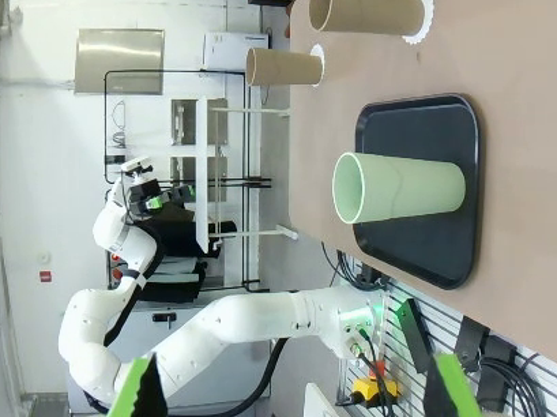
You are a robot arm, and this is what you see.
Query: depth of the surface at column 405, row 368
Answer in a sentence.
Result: Looking through the camera, the surface at column 405, row 368 is about 1022 mm away.
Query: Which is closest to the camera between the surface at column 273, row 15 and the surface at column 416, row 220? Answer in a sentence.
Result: Looking at the surface at column 273, row 15 and the surface at column 416, row 220, what sits nearer the lens is the surface at column 416, row 220.
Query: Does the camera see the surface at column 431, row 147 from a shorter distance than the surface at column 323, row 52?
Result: Yes
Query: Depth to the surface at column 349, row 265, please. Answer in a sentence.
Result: The camera depth at the surface at column 349, row 265 is 1198 mm.
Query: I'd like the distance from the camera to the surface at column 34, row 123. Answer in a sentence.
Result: From where the picture was taken, the surface at column 34, row 123 is about 4028 mm away.
